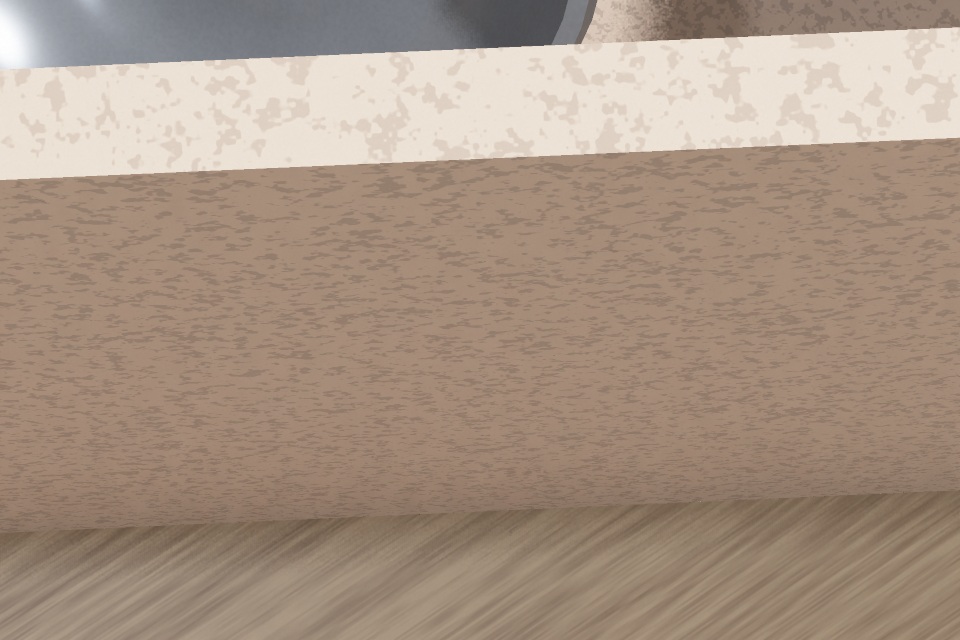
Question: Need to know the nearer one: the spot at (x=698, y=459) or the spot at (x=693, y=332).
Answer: the spot at (x=693, y=332)

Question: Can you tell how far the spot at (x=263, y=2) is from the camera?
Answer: 384 millimeters

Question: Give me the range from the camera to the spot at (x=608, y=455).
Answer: 367 millimeters

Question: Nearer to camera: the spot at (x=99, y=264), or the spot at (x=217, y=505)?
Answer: the spot at (x=99, y=264)

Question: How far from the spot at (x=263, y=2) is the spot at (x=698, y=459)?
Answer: 103 millimeters

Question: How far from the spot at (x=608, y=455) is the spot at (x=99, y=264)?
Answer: 145 millimeters

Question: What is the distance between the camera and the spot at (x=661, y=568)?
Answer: 419 millimeters

